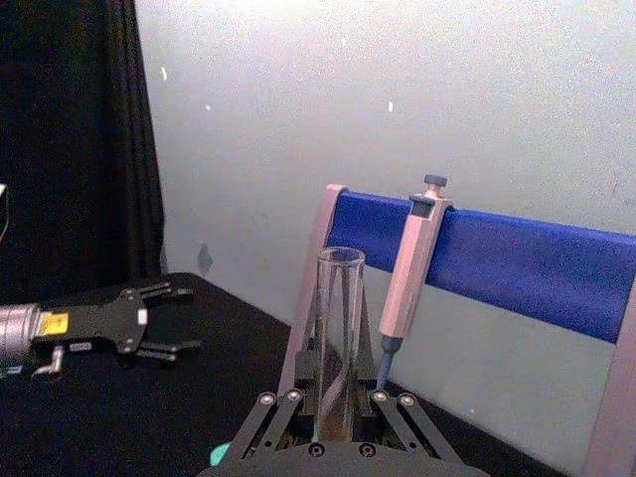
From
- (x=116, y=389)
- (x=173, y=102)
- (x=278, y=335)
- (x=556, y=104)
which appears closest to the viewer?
(x=556, y=104)

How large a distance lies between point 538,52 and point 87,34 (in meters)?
0.914

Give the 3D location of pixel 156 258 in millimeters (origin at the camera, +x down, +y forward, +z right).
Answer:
(52, 1012, -412)

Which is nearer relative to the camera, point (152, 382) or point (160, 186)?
point (152, 382)

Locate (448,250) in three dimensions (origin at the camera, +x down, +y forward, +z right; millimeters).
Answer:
(10, 320, 109)

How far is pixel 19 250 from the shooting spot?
835mm

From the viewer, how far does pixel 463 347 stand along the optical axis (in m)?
0.454

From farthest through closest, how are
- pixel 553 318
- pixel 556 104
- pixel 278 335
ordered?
pixel 278 335, pixel 556 104, pixel 553 318

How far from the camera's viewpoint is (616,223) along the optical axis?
33.5cm

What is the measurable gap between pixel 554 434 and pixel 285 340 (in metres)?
0.377

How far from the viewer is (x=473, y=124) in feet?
1.343

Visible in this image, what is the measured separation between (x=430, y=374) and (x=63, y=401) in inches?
17.77

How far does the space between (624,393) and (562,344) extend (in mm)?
160

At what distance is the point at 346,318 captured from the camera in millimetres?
132

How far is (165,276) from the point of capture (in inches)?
35.89

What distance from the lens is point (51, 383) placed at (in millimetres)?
503

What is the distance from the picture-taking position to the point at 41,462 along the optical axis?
15.07 inches

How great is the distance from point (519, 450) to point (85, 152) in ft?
3.229

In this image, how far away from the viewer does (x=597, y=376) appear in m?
0.363

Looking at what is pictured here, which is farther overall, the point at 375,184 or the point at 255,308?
the point at 255,308

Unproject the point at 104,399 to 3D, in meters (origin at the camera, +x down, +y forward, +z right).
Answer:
(0.197, 0.474, -0.257)

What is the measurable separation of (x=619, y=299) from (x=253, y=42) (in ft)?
1.999

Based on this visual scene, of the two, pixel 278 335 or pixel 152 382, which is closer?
pixel 152 382
